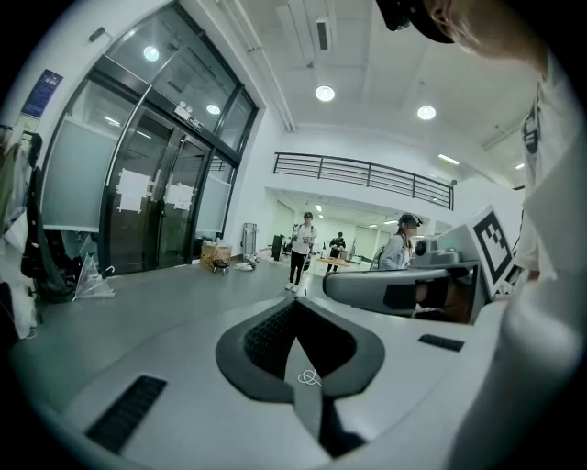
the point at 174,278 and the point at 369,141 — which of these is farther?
the point at 369,141

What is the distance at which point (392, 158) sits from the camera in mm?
3441

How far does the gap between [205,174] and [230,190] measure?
2.951 ft

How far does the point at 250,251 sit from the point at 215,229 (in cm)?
125.4

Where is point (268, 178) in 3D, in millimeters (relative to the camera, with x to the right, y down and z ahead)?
(-845, -1730, 4271)

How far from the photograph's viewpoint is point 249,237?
3835 mm

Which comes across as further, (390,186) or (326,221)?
(326,221)

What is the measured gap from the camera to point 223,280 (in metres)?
2.27

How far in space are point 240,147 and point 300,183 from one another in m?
1.96

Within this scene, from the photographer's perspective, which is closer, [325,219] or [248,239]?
[248,239]

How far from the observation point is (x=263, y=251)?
489.6 centimetres

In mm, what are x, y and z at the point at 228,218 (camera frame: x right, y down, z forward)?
(-1647, -327, 3278)

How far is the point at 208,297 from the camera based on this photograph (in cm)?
164.1

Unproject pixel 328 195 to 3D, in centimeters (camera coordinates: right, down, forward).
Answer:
(97.7, -104.9, 379.6)

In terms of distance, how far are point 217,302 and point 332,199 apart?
12.987 ft

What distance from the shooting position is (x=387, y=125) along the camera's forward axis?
10.076 ft

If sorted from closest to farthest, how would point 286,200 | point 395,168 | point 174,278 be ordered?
point 174,278 < point 395,168 < point 286,200

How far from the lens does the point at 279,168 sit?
4.32 meters

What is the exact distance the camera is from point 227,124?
8.494 feet

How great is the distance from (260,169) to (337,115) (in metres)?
2.87

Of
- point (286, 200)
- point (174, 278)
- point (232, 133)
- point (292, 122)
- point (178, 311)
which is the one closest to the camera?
point (178, 311)

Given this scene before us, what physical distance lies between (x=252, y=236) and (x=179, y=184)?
240.0cm

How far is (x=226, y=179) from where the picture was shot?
315.8cm
